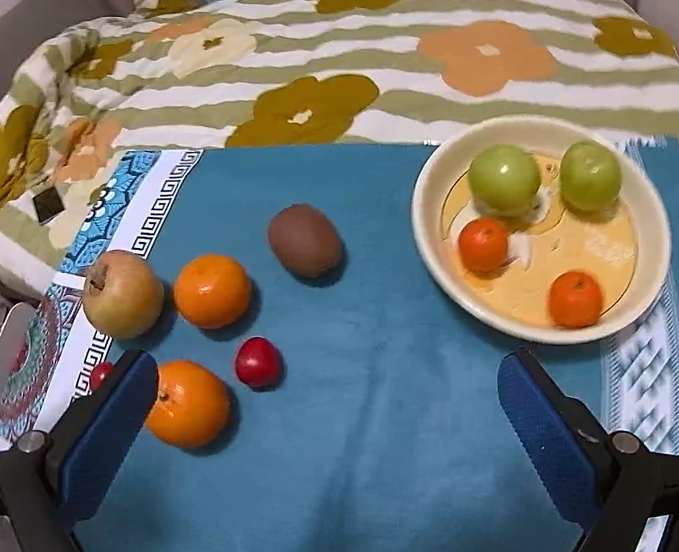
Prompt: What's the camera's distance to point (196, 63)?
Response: 90.3 cm

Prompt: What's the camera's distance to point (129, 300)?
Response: 27.7 cm

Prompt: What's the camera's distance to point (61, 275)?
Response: 37.6 cm

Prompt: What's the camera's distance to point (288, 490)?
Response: 23.7 cm

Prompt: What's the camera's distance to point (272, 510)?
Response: 23.1 cm

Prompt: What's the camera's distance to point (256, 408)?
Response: 26.9 cm

